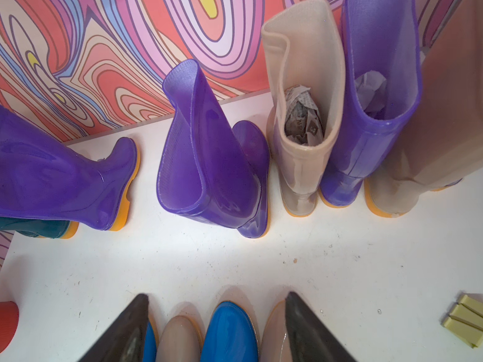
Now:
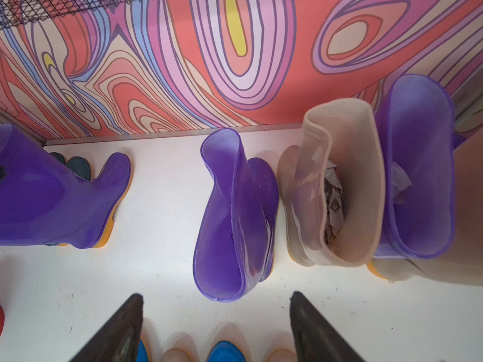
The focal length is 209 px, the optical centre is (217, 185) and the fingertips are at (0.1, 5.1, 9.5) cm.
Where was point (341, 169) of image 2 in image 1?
[316, 91]
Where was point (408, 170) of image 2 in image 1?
[383, 70]
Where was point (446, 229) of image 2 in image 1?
[414, 89]
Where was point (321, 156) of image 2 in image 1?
[282, 65]
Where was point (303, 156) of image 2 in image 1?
[272, 81]
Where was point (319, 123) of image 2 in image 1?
[277, 31]
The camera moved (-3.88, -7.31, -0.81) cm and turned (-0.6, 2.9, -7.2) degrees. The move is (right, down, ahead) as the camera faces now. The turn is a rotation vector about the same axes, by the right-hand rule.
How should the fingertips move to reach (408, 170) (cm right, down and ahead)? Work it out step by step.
In image 1: (383, 70)
Lens distortion: small, but non-square pixels can throw off triangulation
Depth ≈ 22.8 cm
Right of the camera = (x − centre x) × depth / focal length = (408 − 217) × 22.8 / 209 = 20.8 cm
Down from the camera = (y − centre y) × depth / focal length = (170 − 185) × 22.8 / 209 = -1.6 cm
Offset = (right, down, depth) − fingertips = (20.8, -1.6, 22.8) − (0.1, 5.1, 9.5) = (20.7, -6.7, 13.3) cm
Between the fingers? no
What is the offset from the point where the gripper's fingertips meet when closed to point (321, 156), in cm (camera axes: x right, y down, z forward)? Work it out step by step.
In image 1: (282, 65)
Lens distortion: small, but non-square pixels can throw off triangulation
Depth ≈ 20.5 cm
Right of the camera = (x − centre x) × depth / focal length = (321 − 217) × 20.5 / 209 = 10.2 cm
Down from the camera = (y − centre y) × depth / focal length = (156 − 185) × 20.5 / 209 = -2.8 cm
Offset = (right, down, depth) − fingertips = (10.2, -2.8, 20.5) − (0.1, 5.1, 9.5) = (10.1, -7.9, 11.0) cm
Between the fingers? no
